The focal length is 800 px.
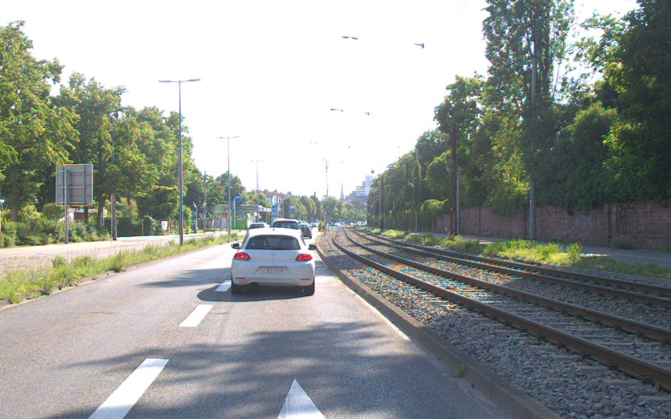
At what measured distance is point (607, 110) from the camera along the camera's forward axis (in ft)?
126

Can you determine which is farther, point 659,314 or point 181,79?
point 181,79

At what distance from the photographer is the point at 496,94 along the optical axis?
4990 centimetres

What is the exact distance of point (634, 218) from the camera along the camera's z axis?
34.0 metres

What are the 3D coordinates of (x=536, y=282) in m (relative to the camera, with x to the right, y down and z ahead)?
(4.30, 1.49, 17.26)

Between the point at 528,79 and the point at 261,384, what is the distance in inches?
1744

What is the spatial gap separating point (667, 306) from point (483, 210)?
53487 millimetres

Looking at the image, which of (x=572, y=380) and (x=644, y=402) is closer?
(x=644, y=402)

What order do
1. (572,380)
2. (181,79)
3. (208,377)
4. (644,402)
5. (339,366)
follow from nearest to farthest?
1. (644,402)
2. (572,380)
3. (208,377)
4. (339,366)
5. (181,79)

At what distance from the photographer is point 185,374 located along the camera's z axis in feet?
25.0

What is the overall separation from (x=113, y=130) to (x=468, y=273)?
62.7 metres

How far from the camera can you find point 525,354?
8.21 m

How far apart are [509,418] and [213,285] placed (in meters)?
12.4

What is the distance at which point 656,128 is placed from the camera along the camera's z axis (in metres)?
29.5

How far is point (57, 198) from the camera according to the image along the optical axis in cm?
5973

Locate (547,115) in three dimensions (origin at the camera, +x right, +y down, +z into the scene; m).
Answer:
(11.84, -5.00, 45.26)

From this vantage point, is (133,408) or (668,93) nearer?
(133,408)

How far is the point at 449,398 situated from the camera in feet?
22.1

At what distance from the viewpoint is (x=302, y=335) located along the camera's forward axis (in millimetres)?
10278

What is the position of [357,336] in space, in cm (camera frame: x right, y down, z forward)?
(29, 157, 1030)

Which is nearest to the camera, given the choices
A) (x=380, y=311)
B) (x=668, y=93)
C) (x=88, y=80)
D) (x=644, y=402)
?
(x=644, y=402)

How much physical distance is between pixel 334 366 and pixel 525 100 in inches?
1620

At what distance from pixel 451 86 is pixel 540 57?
56.4 ft
